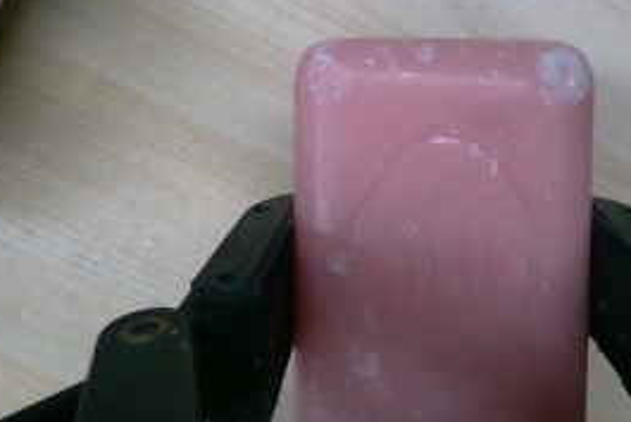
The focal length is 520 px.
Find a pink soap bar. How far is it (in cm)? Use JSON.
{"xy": [444, 122], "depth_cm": 8.0}
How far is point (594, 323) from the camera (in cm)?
8.8
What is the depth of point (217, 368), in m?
0.070
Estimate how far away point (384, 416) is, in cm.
8.1
